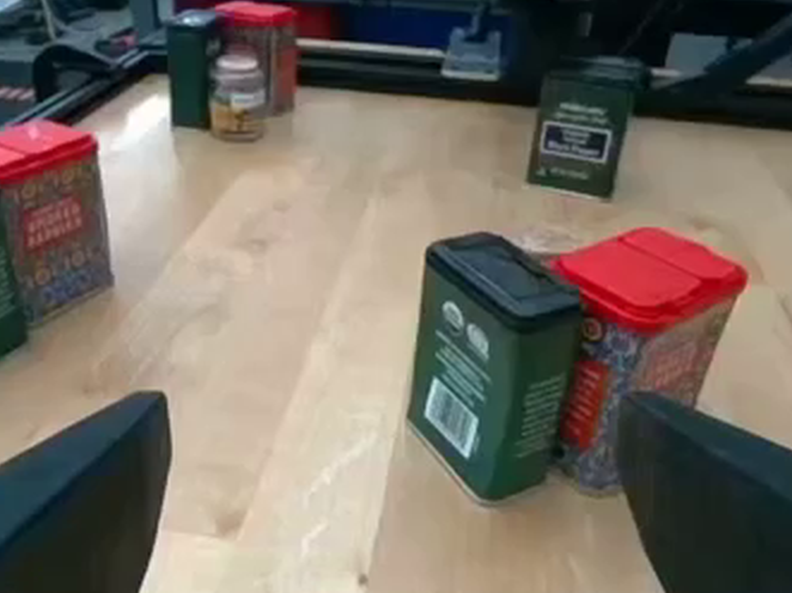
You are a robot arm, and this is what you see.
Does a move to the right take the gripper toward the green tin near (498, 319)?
Yes.
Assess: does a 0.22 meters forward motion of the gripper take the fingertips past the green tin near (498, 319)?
Yes.
